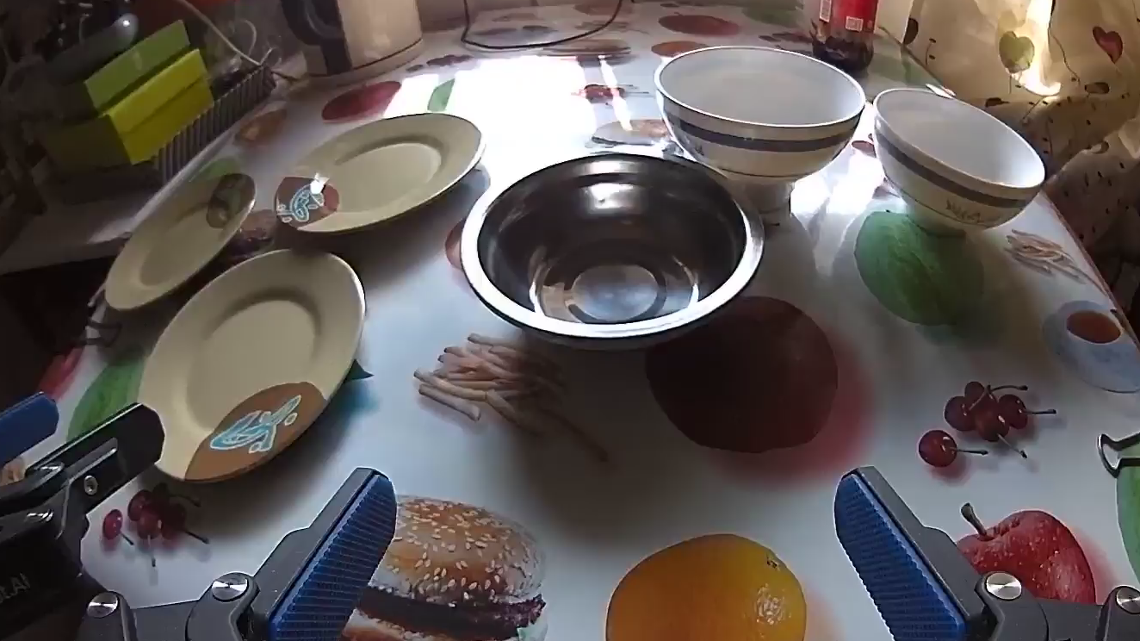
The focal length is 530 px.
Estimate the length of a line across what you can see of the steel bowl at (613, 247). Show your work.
Physical span ≈ 12.6 cm
Edges: (460, 250), (763, 250)
Apparent span = 763 − 460 = 303 px
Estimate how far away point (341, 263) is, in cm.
25.5
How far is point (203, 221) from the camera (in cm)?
31.3
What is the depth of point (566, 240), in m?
0.263
